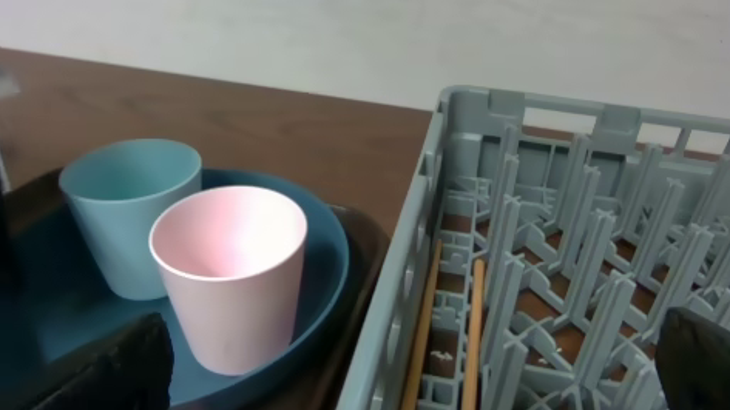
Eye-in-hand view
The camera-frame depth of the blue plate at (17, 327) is 10.5 inches.
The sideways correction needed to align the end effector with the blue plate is 8.2 inches to the left.
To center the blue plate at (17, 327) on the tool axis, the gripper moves 8.2 inches to the left and 4.6 inches down.
